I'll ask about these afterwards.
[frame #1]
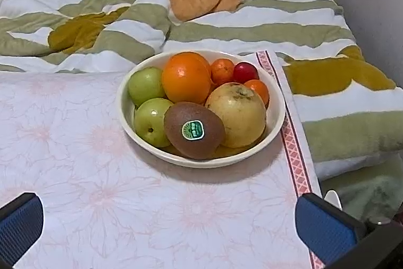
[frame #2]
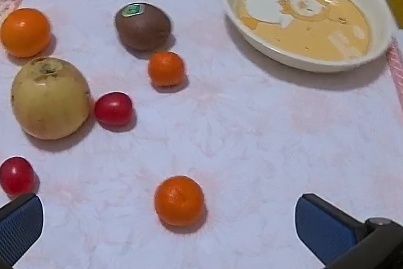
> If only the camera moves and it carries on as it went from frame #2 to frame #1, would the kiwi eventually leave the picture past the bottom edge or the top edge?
the bottom edge
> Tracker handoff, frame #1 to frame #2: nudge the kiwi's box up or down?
up
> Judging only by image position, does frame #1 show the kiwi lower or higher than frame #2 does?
lower
